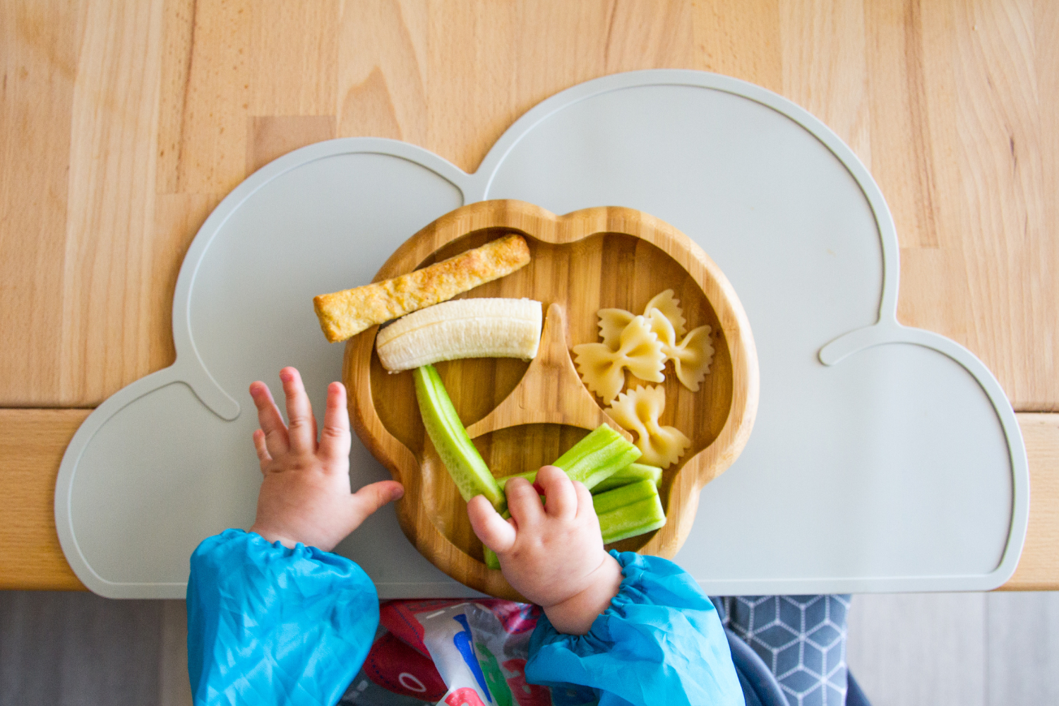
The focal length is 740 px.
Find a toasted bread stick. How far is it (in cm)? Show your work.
Position in the image: (419, 288)
Edge pixels: (321, 322), (529, 248)
Size in pixels = sqrt((529 - 321)^2 + (322 - 248)^2) = 221 px
Physical size: about 10.1 cm
Distance from the camera = focal length * physical size / size in pixels = 740 * 10.1 / 221 = 33.8 cm
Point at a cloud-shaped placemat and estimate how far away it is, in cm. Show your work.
Position in the image: (685, 159)
Edge pixels: (114, 396), (989, 373)
Size in pixels = sqrt((989 - 114)^2 + (396 - 373)^2) = 875 px
Physical size: about 44.8 cm
Distance from the camera = focal length * physical size / size in pixels = 740 * 44.8 / 875 = 37.9 cm
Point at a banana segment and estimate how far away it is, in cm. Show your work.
Position in the image: (462, 332)
Edge pixels: (375, 345), (542, 318)
Size in pixels = sqrt((542 - 375)^2 + (345 - 318)^2) = 169 px
Physical size: about 7.7 cm
Distance from the camera = focal length * physical size / size in pixels = 740 * 7.7 / 169 = 33.7 cm
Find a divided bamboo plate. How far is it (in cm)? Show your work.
Position in the image: (552, 381)
Edge pixels: (380, 460), (726, 283)
Size in pixels = sqrt((726 - 380)^2 + (460 - 283)^2) = 389 px
Physical size: about 18.2 cm
Distance from the camera = focal length * physical size / size in pixels = 740 * 18.2 / 389 = 34.6 cm
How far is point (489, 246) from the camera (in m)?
0.343
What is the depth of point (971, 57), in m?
0.403
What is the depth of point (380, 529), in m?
0.363
